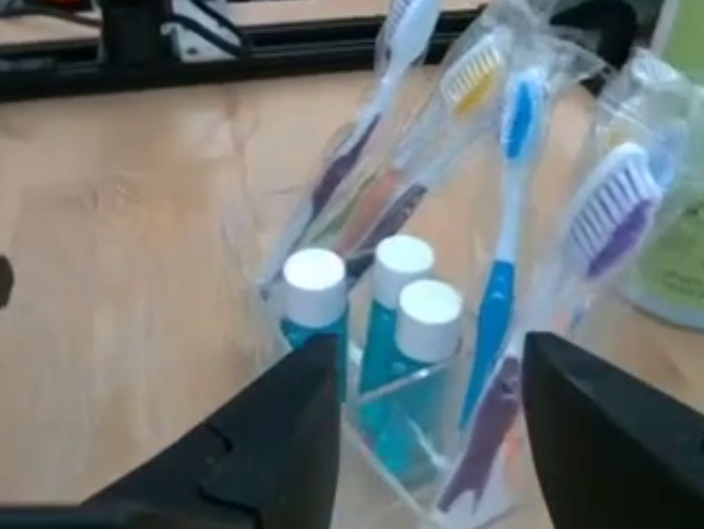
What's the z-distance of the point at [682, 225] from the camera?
34.6 centimetres.
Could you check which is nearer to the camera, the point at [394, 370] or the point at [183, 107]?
The point at [394, 370].
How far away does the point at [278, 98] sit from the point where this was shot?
57.4 centimetres.
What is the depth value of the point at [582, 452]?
8.3 centimetres.
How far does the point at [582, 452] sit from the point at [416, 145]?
20.9 centimetres.
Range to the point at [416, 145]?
28.1 centimetres.
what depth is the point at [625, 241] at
15.1 centimetres.
